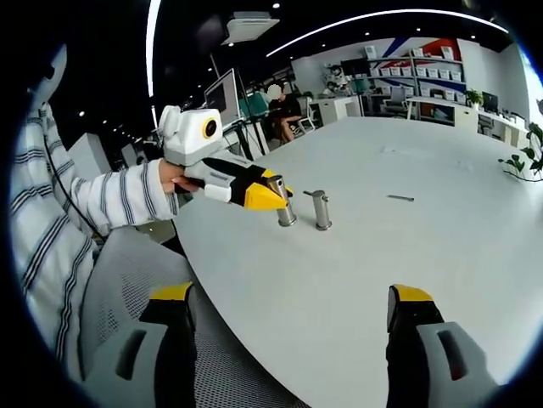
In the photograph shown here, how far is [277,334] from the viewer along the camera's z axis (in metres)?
0.169

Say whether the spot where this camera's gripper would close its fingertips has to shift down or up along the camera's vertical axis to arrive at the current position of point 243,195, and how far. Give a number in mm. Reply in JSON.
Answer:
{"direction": "up", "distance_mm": 76}

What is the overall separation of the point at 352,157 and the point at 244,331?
493 mm

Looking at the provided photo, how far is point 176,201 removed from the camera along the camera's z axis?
0.856ft

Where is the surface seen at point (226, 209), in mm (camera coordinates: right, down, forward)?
(-143, 2, 440)

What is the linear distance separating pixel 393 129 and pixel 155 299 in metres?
0.880

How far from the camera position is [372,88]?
382.0cm

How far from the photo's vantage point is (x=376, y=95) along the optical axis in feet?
12.016

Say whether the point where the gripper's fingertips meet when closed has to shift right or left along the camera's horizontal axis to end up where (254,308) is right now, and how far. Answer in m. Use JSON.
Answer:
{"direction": "left", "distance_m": 0.040}

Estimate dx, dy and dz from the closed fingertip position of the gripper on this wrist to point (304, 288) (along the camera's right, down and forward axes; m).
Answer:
(0.023, 0.038, 0.086)

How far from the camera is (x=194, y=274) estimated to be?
297 mm

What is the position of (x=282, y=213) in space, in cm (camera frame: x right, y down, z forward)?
(-0.1, 0.6, 22.2)

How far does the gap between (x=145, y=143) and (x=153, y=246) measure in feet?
13.695

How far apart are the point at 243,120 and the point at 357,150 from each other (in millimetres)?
456

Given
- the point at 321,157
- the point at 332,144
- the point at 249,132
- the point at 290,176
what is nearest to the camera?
the point at 290,176

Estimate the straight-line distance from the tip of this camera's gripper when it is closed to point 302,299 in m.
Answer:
0.090

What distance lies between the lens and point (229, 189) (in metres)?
0.194

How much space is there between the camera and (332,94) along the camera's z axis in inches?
151.28

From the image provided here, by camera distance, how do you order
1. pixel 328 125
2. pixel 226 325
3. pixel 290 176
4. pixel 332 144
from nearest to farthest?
pixel 226 325, pixel 290 176, pixel 332 144, pixel 328 125

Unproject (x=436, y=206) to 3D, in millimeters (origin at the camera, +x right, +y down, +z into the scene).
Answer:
(277, -5, 240)

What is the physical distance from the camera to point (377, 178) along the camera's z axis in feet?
1.191

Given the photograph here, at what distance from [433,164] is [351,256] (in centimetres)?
37.2

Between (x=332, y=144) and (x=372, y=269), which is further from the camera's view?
(x=332, y=144)

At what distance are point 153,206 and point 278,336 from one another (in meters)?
0.250

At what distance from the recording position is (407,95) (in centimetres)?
316.8

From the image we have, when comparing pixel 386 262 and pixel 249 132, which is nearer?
pixel 386 262
